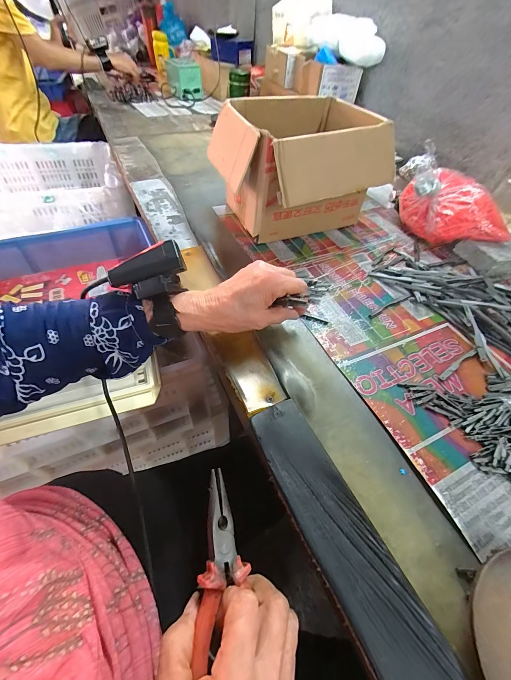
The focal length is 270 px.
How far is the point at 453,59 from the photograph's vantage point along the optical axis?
1.758 ft

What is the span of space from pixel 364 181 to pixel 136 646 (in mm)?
562

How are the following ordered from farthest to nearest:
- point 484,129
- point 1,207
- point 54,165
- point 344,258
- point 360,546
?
point 54,165, point 1,207, point 484,129, point 344,258, point 360,546

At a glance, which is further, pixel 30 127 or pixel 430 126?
pixel 30 127

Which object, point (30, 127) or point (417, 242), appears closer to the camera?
point (417, 242)

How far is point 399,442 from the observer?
0.258 metres

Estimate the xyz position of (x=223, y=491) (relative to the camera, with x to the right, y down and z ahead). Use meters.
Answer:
(-0.026, 0.126, 0.228)

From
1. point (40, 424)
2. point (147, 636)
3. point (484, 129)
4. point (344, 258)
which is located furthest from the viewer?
point (484, 129)

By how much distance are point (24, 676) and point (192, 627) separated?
0.298 ft

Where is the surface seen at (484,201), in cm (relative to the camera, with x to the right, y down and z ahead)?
(35.5, -21.5, 42.5)

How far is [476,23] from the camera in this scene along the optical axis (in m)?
0.487

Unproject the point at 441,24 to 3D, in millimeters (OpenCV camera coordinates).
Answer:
(359, -611, 531)

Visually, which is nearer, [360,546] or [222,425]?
[360,546]

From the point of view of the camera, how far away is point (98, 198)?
0.738m

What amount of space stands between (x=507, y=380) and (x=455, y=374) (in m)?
0.054

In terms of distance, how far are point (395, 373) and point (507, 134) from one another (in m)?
0.539

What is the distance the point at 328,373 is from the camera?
0.304m

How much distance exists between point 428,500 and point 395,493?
0.027 meters

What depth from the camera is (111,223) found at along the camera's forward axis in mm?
523

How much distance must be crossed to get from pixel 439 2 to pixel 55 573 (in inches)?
39.18

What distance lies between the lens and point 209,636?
0.184 metres

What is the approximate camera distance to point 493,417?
272 mm

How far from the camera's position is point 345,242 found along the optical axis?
0.477 m
